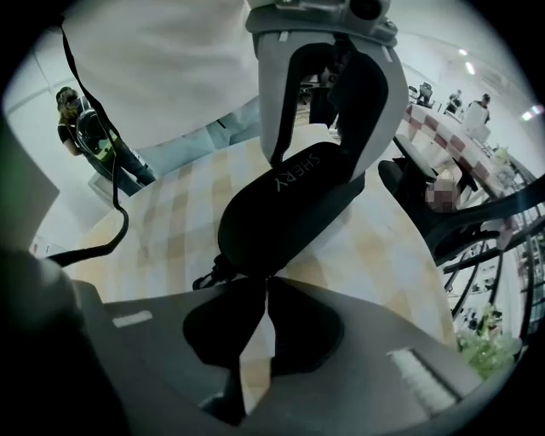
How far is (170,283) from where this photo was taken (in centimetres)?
11.5

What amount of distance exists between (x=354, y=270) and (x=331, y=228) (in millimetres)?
46

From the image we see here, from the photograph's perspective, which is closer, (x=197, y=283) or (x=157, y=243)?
(x=197, y=283)

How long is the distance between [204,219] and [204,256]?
4.7cm

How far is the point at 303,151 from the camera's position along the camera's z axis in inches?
4.01

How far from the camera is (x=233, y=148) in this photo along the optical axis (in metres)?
0.216

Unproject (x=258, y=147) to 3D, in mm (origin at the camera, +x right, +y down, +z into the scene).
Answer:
(-20, -113, 206)

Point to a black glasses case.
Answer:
[282, 213]

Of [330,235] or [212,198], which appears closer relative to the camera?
[330,235]

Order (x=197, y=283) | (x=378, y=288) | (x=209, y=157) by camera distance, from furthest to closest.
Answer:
(x=209, y=157)
(x=197, y=283)
(x=378, y=288)

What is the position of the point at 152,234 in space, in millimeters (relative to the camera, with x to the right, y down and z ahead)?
(-173, 31, 150)

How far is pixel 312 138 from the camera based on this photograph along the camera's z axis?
0.663ft

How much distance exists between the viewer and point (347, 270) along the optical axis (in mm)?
101

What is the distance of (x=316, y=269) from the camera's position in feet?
0.350

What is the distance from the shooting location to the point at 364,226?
0.387ft

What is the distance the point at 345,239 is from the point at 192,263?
0.529ft

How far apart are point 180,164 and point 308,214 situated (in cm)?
28.5

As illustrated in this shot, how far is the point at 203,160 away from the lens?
21.3 cm
